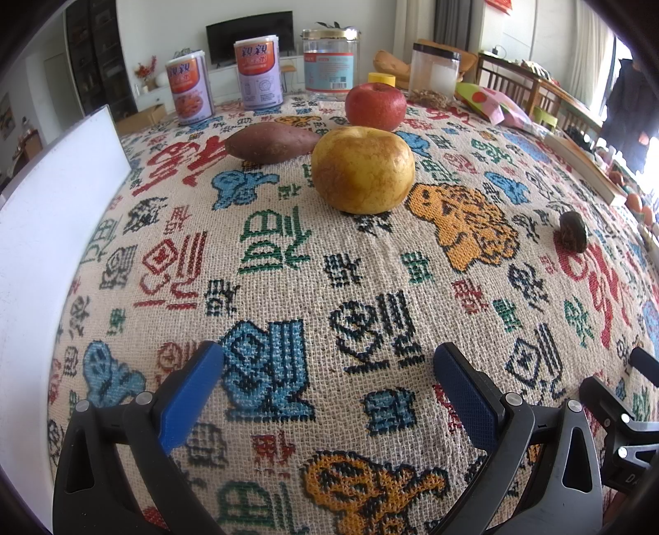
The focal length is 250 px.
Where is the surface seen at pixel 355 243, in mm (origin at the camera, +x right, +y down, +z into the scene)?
(17, -17, 149)

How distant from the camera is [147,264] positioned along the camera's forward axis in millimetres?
142

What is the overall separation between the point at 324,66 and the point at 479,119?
27.6 centimetres

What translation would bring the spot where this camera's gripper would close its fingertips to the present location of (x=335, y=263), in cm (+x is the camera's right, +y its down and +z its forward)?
(0.5, -4.0, 1.0)

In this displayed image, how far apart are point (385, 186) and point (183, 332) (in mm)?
135

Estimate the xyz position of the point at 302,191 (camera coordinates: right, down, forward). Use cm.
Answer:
(-1.7, -6.0, 18.1)

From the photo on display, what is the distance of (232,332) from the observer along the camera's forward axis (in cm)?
11.6

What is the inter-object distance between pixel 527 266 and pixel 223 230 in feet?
0.699

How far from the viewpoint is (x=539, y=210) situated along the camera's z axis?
17.8cm

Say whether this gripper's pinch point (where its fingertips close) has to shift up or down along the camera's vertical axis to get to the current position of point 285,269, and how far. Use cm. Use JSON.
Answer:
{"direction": "up", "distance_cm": 3.6}

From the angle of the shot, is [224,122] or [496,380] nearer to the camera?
[496,380]

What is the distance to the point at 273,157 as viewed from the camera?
19.4 centimetres

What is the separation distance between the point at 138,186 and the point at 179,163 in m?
0.053

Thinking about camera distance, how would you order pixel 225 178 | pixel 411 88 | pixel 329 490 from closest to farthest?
pixel 329 490, pixel 225 178, pixel 411 88

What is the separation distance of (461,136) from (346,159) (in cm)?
24.4

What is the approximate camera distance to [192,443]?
0.082m

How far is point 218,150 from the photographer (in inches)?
9.23

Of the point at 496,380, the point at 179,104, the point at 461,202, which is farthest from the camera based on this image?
the point at 179,104

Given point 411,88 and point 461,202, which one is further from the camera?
point 411,88

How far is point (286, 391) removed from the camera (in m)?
0.100

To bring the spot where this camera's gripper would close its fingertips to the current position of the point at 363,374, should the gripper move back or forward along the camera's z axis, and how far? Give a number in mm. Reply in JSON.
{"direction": "back", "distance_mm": 26}

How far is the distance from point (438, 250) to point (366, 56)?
9.143ft

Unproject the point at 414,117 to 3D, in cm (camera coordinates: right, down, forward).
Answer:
(12.6, -22.0, 29.7)

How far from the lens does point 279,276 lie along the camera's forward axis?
136 mm

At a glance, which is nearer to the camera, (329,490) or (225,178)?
(329,490)

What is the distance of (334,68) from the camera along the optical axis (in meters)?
0.282

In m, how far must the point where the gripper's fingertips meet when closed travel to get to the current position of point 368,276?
0.040
